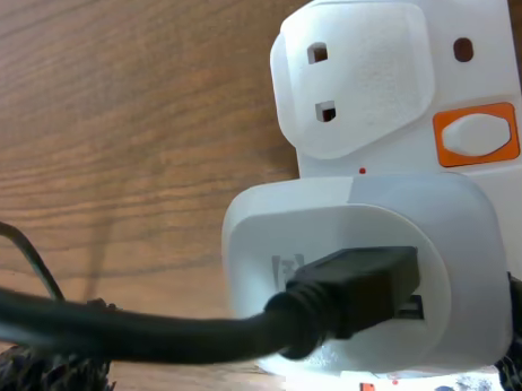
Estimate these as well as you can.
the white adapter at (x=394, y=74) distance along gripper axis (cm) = 3.6
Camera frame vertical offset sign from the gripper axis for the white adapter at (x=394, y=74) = up
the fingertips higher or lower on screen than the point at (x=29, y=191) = lower
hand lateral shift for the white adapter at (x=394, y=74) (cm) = right 3.2
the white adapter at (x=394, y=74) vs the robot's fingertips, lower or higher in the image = higher
